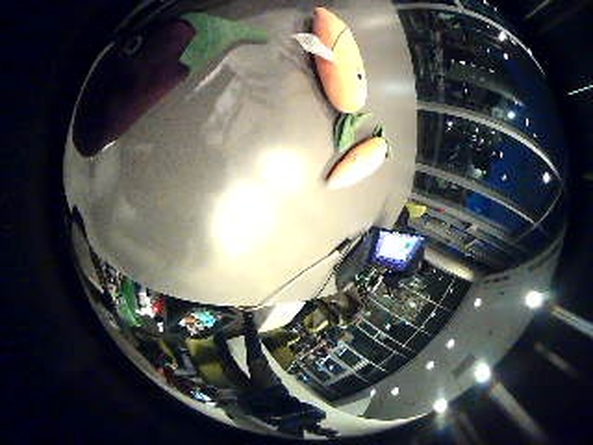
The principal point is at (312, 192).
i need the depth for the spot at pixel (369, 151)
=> 244 mm
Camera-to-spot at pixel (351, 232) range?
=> 429 mm
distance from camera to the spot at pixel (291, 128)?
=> 174 mm
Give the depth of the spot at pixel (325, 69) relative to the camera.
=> 137 mm
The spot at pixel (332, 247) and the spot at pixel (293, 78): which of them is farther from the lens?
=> the spot at pixel (332, 247)
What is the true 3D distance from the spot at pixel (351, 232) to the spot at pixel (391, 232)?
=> 233 mm
